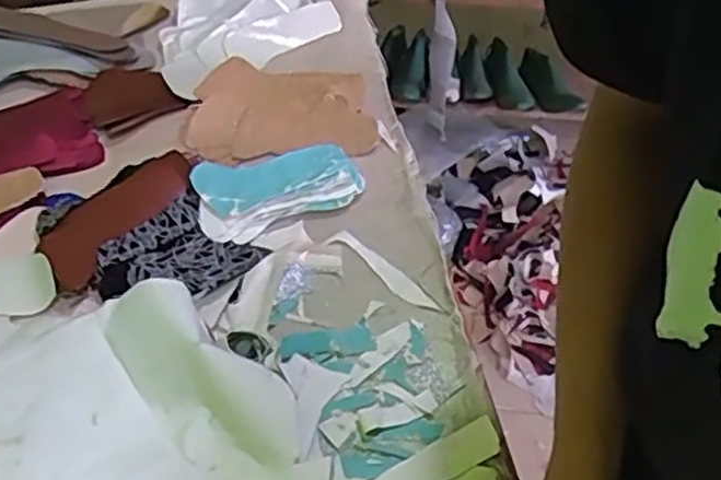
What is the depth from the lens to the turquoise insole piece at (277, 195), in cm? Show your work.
Edges: (200, 206), (365, 182)
Actual span across the line of sight ≈ 18.2 cm
Apparent span = sqrt((365 - 200)^2 + (206 - 182)^2) = 167 px
Focal length ≈ 760 px
Depth = focal length * actual span / apparent span = 760 * 18.2 / 167 = 82.8 cm
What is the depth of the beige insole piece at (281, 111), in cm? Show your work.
Edges: (183, 127), (379, 127)
Actual span across the line of sight ≈ 23.3 cm
Apparent span = 379 - 183 = 196 px
Depth = focal length * actual span / apparent span = 760 * 23.3 / 196 = 90.3 cm
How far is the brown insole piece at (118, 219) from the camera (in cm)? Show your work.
Edges: (54, 279), (183, 155)
Actual span across the line of sight ≈ 19.0 cm
Apparent span = sqrt((183 - 54)^2 + (279 - 155)^2) = 179 px
Depth = focal length * actual span / apparent span = 760 * 19.0 / 179 = 80.7 cm
